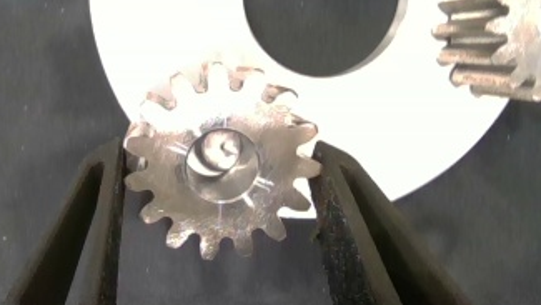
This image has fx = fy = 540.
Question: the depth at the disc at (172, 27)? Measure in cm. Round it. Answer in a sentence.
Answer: The disc at (172, 27) appears at a camera distance of 16 centimeters.

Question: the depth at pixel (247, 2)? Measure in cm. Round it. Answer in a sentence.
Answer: Pixel (247, 2) appears at a camera distance of 17 centimeters.

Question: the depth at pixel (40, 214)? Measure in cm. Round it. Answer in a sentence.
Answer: Pixel (40, 214) appears at a camera distance of 16 centimeters.

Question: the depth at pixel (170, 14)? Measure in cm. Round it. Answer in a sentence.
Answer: Pixel (170, 14) appears at a camera distance of 15 centimeters.

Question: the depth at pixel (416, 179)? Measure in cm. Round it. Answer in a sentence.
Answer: Pixel (416, 179) appears at a camera distance of 19 centimeters.

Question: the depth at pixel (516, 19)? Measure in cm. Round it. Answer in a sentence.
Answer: Pixel (516, 19) appears at a camera distance of 15 centimeters.

